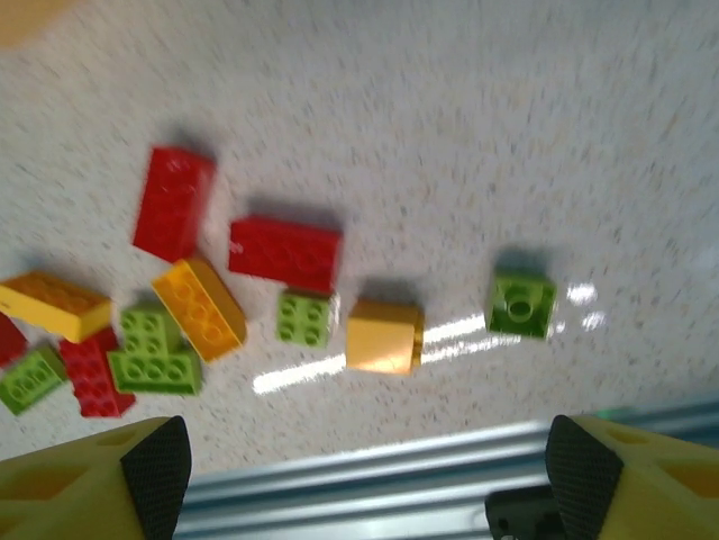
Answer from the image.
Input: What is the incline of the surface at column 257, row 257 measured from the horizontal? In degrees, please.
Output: 1 degree
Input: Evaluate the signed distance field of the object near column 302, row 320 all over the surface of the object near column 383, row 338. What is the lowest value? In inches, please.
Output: 0.6 in
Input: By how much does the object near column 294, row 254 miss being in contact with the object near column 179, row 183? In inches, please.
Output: 0.9 in
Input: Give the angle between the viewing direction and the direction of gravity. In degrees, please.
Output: 20 degrees
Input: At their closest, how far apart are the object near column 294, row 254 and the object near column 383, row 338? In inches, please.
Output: 0.6 in
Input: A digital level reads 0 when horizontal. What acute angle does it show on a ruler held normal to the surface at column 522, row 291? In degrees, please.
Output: 85 degrees
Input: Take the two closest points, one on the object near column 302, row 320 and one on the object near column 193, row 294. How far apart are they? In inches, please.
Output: 0.9 in
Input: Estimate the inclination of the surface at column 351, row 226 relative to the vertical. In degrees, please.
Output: 90 degrees
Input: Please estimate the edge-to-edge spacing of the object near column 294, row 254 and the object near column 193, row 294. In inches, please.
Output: 0.8 in
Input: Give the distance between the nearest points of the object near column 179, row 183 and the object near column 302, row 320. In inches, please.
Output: 2.4 in
